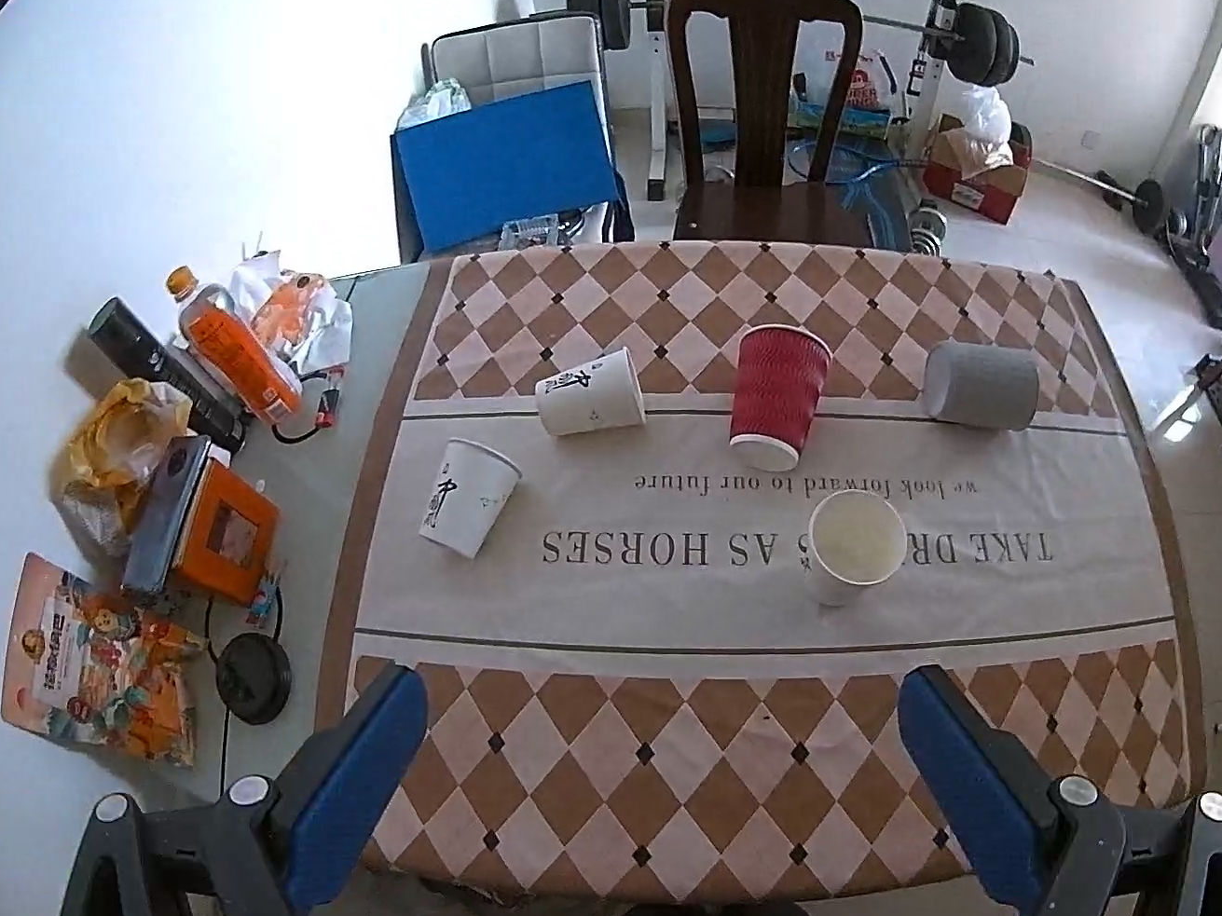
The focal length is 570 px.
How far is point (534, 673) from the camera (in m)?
0.455
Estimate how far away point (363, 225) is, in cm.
90.6
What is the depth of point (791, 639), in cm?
45.8
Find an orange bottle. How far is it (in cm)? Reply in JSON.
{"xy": [223, 338], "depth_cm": 44.2}
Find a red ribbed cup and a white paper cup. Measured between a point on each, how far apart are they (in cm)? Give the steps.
Red ribbed cup: at (782, 363), depth ≈ 48.1 cm
White paper cup: at (476, 481), depth ≈ 46.6 cm
Difference across the image ≈ 28.0 cm
Depth difference = 48.1 - 46.6 = 1.5 cm
Straight-line distance = sqrt(difference across the image^2 + depth difference^2) = sqrt(28.0^2 + 1.5^2) = 28.0 cm
